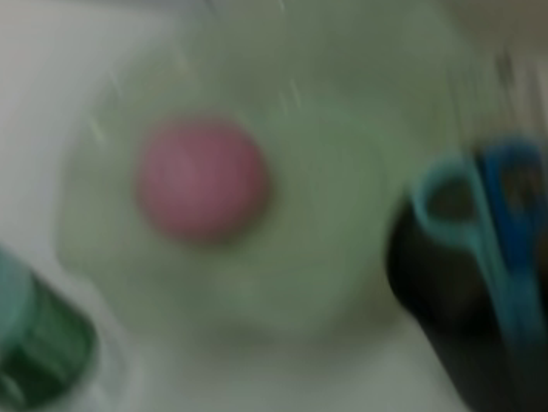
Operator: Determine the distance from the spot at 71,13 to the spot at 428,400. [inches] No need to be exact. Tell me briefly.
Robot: Just about 14 in.
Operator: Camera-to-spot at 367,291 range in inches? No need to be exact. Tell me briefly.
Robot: Approximately 16 in.
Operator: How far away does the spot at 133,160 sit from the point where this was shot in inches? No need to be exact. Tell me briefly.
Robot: 18 in, roughly.
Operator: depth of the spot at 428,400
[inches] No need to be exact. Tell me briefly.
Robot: The camera is 15 in from the spot at 428,400.
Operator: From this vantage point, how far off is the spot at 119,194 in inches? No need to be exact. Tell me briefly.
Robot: Estimated at 18 in.
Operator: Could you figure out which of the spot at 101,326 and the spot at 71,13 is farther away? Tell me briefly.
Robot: The spot at 71,13, I'd say.
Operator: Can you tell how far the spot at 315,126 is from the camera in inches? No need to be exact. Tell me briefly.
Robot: Its depth is about 19 in.
